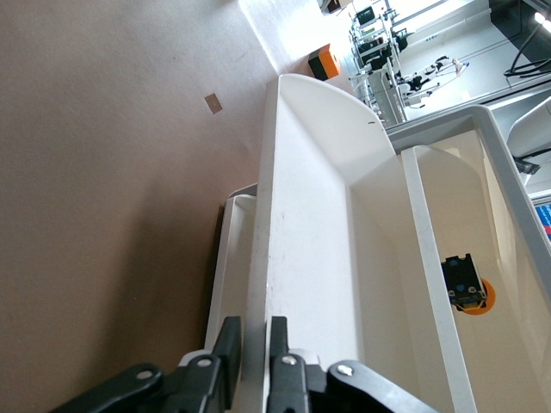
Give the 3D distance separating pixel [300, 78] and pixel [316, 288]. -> 158 mm
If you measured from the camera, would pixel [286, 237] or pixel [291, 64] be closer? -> pixel [286, 237]
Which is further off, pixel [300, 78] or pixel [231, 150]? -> pixel [231, 150]
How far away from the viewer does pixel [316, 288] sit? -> 244 mm
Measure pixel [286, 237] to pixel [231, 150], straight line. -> 255 mm
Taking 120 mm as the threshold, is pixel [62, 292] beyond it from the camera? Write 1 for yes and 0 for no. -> 1
